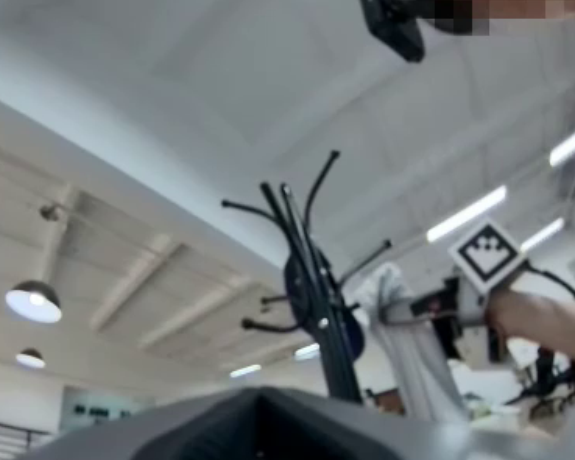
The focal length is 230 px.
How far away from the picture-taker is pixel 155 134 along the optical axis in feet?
4.228

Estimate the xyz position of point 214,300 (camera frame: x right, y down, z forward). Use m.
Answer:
(-1.320, 1.258, 3.966)

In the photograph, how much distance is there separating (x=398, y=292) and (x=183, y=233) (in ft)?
3.587

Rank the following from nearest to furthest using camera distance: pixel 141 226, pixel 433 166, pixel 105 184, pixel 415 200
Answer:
pixel 105 184, pixel 141 226, pixel 433 166, pixel 415 200

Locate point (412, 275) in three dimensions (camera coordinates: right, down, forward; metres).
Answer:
(2.684, 0.892, 4.751)

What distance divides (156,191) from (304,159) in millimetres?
2171

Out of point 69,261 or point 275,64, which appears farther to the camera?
point 69,261

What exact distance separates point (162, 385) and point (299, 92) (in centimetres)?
682.2

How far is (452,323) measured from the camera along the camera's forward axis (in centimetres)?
23.8

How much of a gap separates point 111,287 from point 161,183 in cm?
374.4

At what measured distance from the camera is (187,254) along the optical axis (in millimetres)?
3162

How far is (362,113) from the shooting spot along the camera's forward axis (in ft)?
8.512

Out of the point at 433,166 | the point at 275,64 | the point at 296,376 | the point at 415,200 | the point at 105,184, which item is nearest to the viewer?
the point at 105,184

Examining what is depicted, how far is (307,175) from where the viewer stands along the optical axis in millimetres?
3032

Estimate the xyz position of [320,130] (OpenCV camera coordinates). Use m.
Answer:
(0.380, -1.133, 2.647)

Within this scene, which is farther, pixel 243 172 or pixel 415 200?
pixel 415 200

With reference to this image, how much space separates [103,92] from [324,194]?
271.5 centimetres

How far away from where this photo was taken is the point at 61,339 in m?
3.276

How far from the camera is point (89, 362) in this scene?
3.564m

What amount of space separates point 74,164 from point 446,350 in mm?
1250

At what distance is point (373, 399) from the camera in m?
4.384

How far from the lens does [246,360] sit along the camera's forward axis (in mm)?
6046

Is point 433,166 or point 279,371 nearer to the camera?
point 433,166
